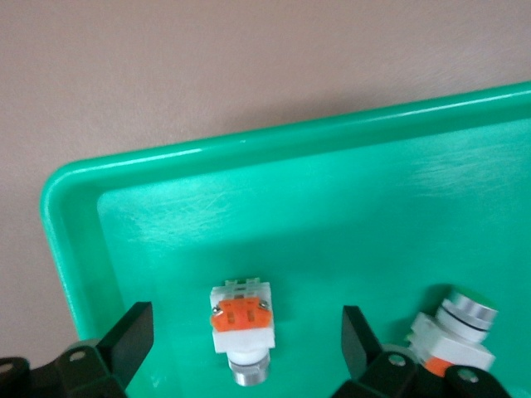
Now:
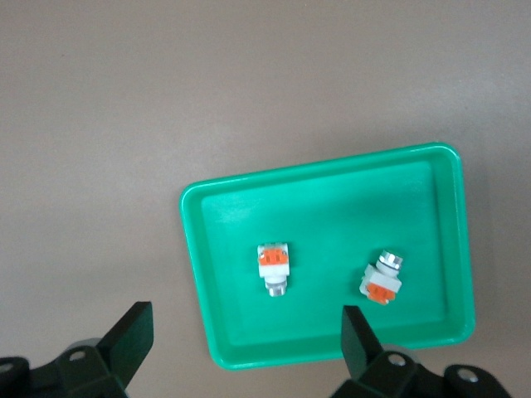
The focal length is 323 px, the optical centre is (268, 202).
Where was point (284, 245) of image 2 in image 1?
[264, 288]
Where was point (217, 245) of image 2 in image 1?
[135, 284]
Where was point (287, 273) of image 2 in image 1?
[270, 343]
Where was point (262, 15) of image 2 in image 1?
out of view
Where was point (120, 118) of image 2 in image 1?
out of view
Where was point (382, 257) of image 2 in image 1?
[449, 303]
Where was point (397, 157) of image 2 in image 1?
[495, 107]
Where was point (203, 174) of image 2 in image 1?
[99, 146]
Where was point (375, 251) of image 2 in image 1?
[434, 289]
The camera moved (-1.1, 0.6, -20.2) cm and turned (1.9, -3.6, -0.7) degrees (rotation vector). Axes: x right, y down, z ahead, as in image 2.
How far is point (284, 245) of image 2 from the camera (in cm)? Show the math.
Match in image 1: (264, 288)
Lens distortion: small
Without the rotation = (264, 288) rotated by (-1.9, 3.6, 0.7) degrees = (283, 300)
Shift in y = 300 - 245 = 55 px
Pixels from centre = 300 - 202 = 98 px
Depth = (focal length * move down - pixels from centre * move ahead) / shift = (323 * 0.6 - 98 * (-20.2)) / 55 = (193.8 - (-1979.6)) / 55 = 2173.4 / 55 = 39.5 cm
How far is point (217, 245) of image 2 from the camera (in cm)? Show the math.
Match in image 1: (135, 284)
Lens distortion: small
Without the rotation = (135, 284) rotated by (-1.9, 3.6, 0.7) degrees = (156, 292)
Shift in x = 156 - 217 = -61 px
Pixels from centre = 156 - 268 = -112 px
Depth = (focal length * move right - pixels from centre * move ahead) / shift = (323 * (-1.1) - (-112) * (-20.2)) / (-61) = (-355.3 - 2262.4) / (-61) = -2617.7 / (-61) = 42.9 cm
